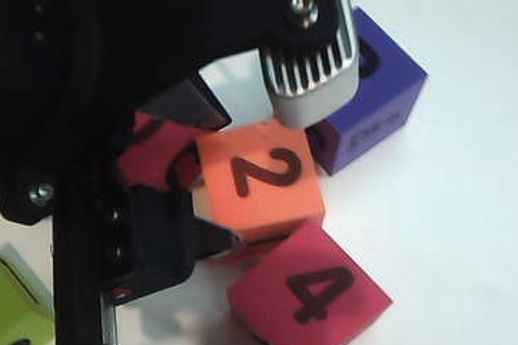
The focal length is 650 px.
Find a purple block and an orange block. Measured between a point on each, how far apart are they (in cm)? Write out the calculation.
Purple block: at (392, 79), depth ≈ 30.4 cm
Orange block: at (256, 165), depth ≈ 30.0 cm
Offset in the image plane ≈ 7.5 cm
Depth offset = 30.4 - 30.0 = 0.4 cm
Total distance = √(offset in the image plane² + depth offset²) = √(7.5² + 0.4²) = 7.5 cm
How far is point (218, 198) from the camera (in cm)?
29.6
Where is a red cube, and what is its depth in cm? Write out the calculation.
Position in the image: (306, 299)
Edge pixels: (261, 338), (352, 261)
Apparent size = √((352 - 261)² + (338 - 261)²) = 119 px
True size ≈ 5.1 cm
Distance from the camera = focal length · true size / apparent size = 650 · 5.1 / 119 = 27.9 cm
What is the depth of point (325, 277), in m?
0.280
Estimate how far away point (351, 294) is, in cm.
27.7
